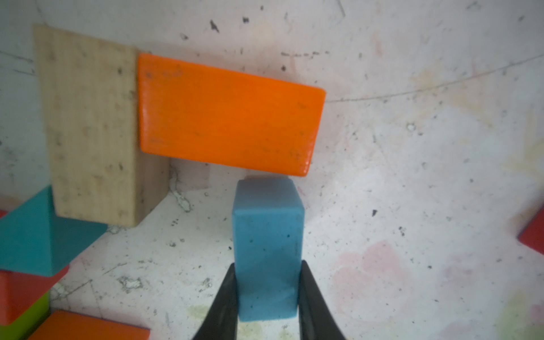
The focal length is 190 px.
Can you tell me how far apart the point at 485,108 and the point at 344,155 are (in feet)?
0.238

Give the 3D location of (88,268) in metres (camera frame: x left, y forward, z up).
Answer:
(0.107, 0.114, -0.057)

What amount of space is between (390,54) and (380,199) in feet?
0.225

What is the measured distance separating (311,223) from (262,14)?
0.326 ft

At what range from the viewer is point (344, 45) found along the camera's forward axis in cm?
8.5

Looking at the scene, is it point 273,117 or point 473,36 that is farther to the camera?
point 473,36

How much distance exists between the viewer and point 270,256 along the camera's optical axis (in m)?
0.077

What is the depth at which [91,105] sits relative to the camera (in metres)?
0.060

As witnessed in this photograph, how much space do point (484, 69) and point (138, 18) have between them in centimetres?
15.7

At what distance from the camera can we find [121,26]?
0.261 ft

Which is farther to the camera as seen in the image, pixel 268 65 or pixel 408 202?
pixel 408 202

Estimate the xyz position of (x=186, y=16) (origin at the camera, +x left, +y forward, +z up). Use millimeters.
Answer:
(34, 79, 58)

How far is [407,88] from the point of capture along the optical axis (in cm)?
9.1

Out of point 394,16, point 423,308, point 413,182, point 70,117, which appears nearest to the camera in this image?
point 70,117

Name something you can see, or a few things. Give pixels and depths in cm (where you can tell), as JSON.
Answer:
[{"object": "plain-wood rectangular brick", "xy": [88, 123], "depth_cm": 6.2}, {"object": "teal wooden triangle", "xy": [29, 236]}, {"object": "table mat", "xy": [412, 176], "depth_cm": 10.5}, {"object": "orange painted wooden brick", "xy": [230, 115], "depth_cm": 6.3}, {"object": "blue painted wooden brick", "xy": [266, 253], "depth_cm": 7.6}]

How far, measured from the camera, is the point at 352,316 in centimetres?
13.4

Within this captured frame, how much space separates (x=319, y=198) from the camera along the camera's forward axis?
106 millimetres

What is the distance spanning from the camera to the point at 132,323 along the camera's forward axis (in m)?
0.128
